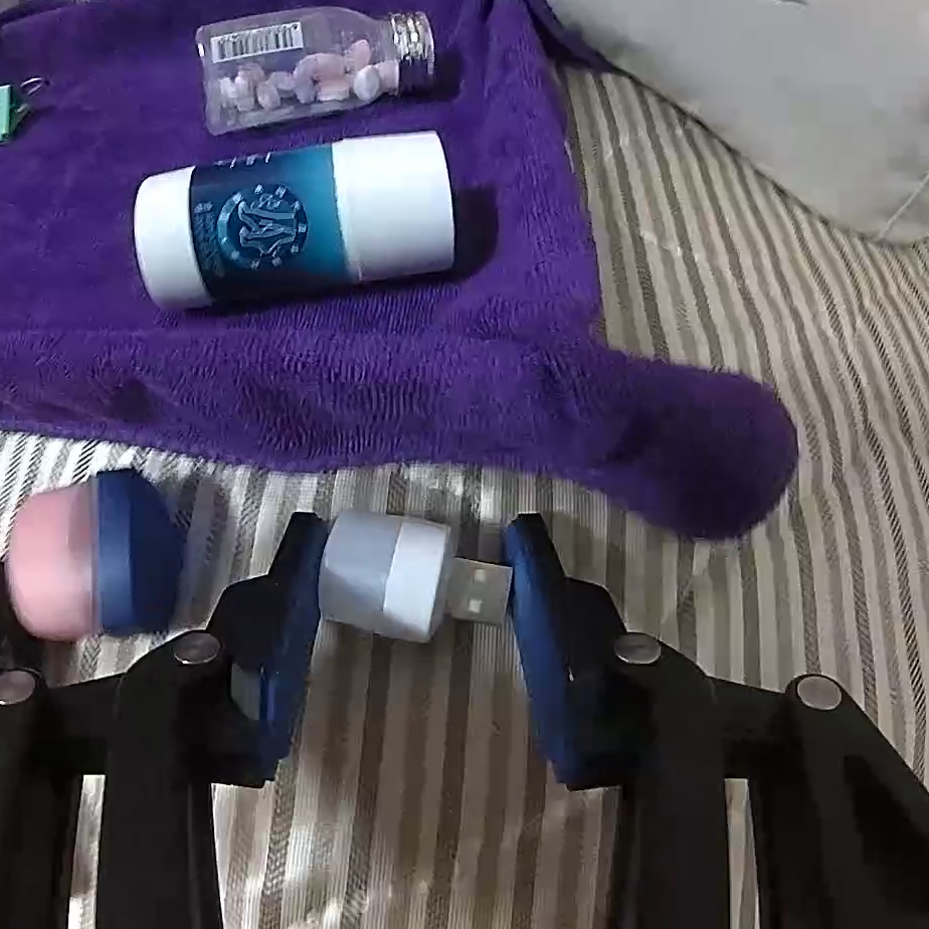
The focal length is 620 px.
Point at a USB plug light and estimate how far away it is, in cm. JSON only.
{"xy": [409, 581], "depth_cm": 10.3}
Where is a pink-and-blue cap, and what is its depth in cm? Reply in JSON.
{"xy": [103, 566], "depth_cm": 10.5}
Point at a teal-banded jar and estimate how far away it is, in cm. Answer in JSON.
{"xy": [294, 219], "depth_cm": 13.2}
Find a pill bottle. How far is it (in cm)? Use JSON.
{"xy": [319, 73], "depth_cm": 18.6}
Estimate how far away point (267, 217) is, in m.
0.132
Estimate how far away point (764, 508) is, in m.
0.110
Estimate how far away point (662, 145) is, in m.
0.204
